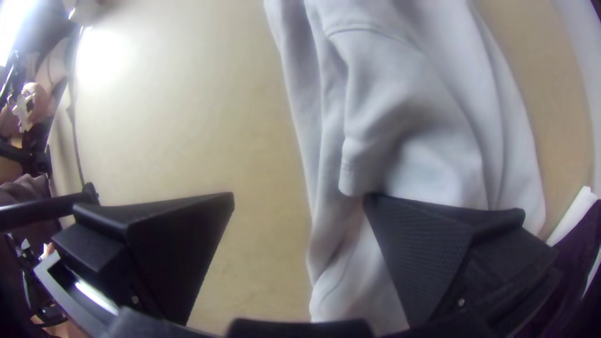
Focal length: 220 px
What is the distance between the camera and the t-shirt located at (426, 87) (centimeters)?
It's about 9.2 cm away.
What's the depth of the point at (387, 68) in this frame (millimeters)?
Close to 95 mm.
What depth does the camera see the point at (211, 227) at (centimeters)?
Somewhere near 8.3 cm.
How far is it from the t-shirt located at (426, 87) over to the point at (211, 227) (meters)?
My estimate is 0.120 m.
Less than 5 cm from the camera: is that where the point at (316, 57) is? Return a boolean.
False
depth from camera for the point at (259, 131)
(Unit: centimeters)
Approximately 14.4 cm.
